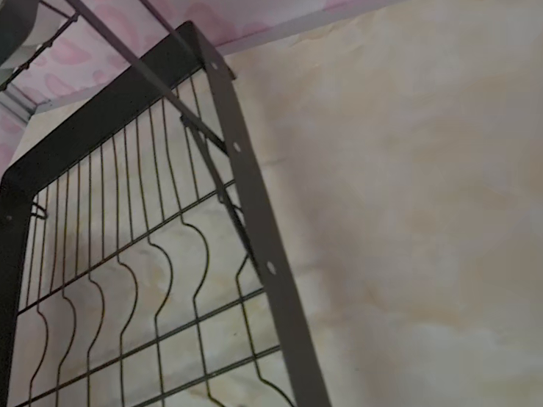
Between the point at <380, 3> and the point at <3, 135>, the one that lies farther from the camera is the point at <3, 135>.
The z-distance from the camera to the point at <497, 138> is 13.4 inches.
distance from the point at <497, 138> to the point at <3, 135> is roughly 27.5 inches
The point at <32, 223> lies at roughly 20.6 inches from the camera.
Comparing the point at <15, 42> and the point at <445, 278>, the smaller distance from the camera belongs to the point at <15, 42>.
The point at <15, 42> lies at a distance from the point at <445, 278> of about 10.0 inches.
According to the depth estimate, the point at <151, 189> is 17.4 inches from the camera.
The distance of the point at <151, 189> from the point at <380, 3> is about 9.3 inches.
